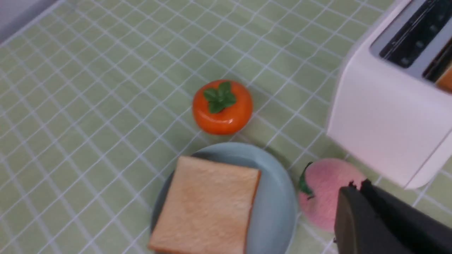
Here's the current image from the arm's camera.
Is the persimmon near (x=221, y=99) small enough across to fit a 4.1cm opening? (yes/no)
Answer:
no
